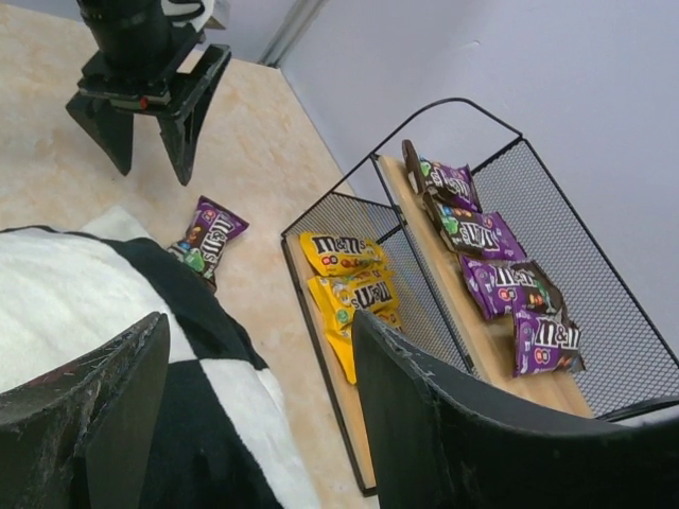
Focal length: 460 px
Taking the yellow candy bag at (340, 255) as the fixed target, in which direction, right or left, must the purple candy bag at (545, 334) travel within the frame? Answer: left
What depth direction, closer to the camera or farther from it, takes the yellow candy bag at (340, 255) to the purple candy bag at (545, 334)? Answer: closer
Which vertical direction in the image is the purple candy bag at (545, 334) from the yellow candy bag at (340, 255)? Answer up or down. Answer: down
